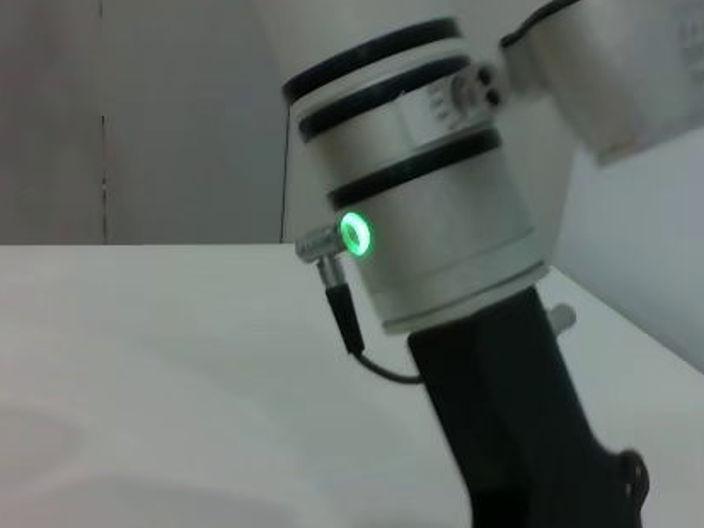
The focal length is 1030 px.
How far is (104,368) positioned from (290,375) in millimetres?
108

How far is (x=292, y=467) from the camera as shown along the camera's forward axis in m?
0.53

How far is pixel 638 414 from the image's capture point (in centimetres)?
62.5

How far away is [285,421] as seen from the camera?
1.895ft

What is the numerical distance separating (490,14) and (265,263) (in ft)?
1.88

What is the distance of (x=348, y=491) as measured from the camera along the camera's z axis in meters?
0.51

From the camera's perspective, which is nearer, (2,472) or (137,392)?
(2,472)

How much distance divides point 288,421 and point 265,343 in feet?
0.34

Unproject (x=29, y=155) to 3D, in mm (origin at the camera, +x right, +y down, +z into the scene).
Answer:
(-529, -177, 1777)

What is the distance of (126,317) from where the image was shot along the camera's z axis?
69.0 cm

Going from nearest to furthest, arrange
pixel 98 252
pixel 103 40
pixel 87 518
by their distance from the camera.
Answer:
pixel 87 518 → pixel 98 252 → pixel 103 40

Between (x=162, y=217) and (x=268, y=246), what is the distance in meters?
1.09

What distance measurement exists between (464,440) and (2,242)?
1630 millimetres

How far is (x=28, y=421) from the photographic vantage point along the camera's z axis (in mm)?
551

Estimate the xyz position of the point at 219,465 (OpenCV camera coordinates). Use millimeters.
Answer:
(-67, 103, 527)

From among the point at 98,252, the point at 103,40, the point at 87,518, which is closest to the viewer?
the point at 87,518

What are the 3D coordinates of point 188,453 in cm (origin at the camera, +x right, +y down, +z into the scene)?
(-8.4, 9.8, 53.5)

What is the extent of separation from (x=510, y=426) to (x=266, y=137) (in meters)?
1.62

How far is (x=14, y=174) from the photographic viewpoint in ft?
5.84

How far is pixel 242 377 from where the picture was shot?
0.62 metres

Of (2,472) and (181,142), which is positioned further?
(181,142)

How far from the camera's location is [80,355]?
2.071ft
